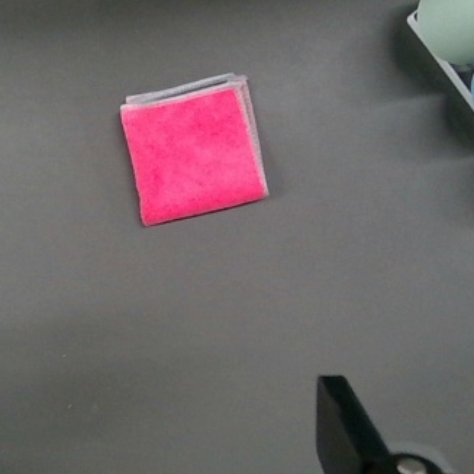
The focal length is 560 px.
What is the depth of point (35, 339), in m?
0.558
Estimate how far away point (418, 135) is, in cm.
53.3
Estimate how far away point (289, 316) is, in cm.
54.7
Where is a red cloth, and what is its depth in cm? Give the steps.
Position in the image: (194, 155)
Opposite edges: (131, 162), (257, 134)
Size in the image = √((257 - 131)² + (162 - 134)²) = 129 px
True size ≈ 12.0 cm
Distance from the camera = focal length · true size / size in the image = 560 · 12.0 / 129 = 52.1 cm
